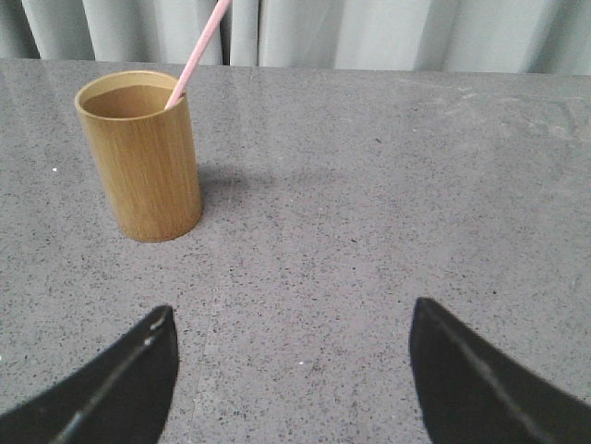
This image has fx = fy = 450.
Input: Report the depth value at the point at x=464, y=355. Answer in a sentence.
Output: The z-distance from the camera to the point at x=464, y=355 is 8.5 centimetres.
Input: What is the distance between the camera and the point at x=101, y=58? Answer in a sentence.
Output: The distance from the camera to the point at x=101, y=58 is 68.2 centimetres.
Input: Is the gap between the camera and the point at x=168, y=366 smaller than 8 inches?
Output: yes
